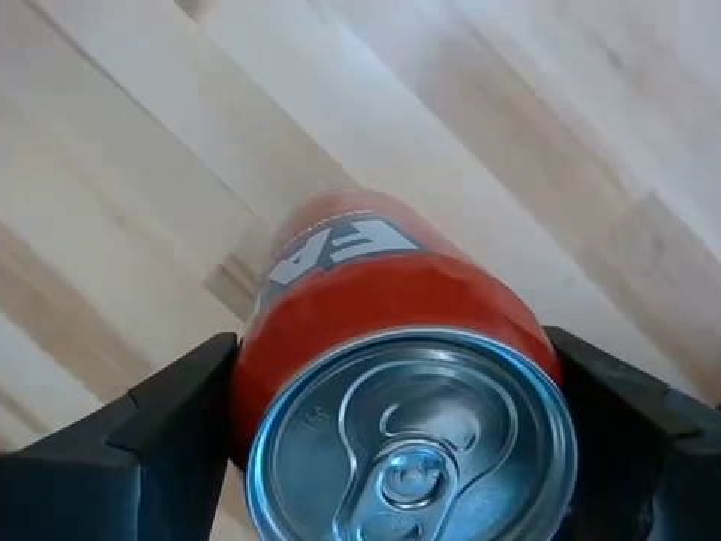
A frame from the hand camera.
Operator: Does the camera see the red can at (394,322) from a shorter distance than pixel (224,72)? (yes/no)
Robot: yes
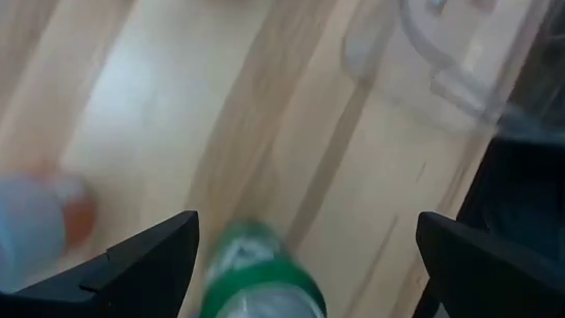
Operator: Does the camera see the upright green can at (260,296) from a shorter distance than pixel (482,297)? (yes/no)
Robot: no
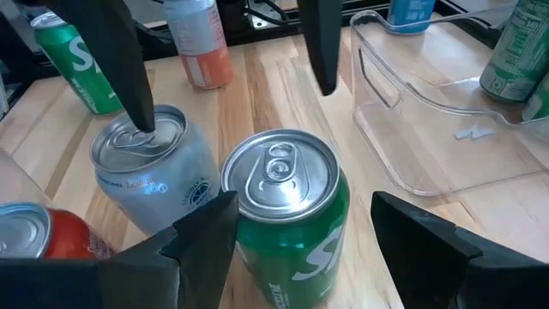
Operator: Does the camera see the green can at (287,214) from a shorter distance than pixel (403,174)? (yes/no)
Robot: yes
